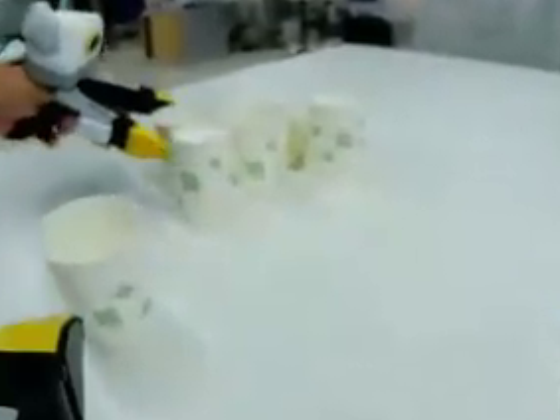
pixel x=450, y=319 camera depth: 0.255 m
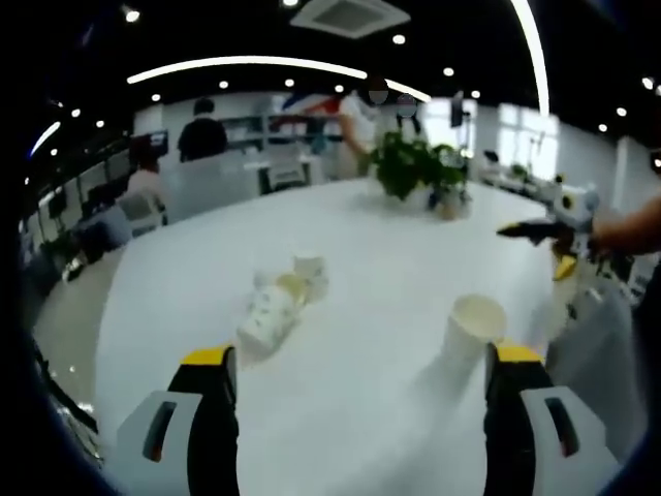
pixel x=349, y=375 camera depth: 0.252 m
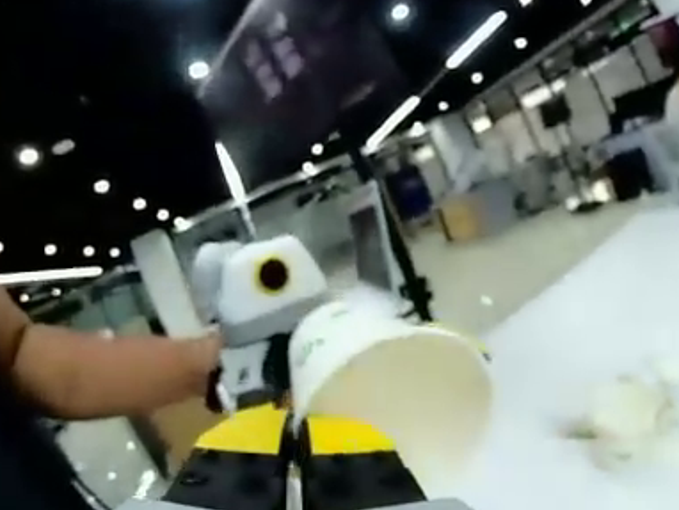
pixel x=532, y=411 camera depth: 0.459 m
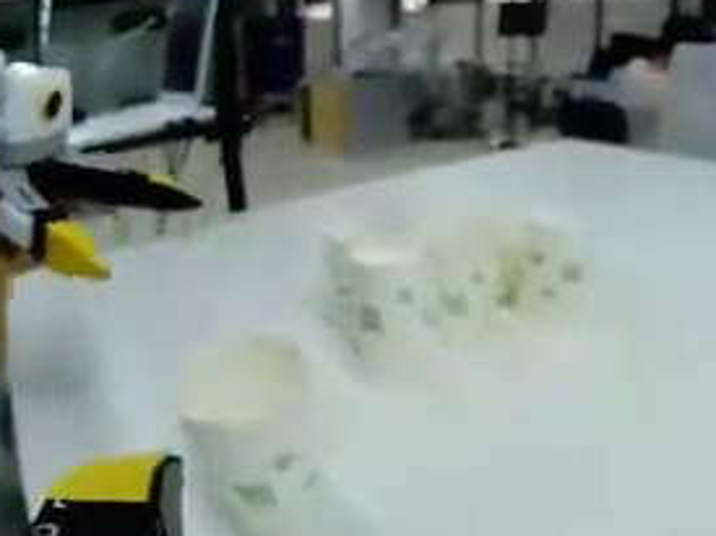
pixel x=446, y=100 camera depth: 5.047 m
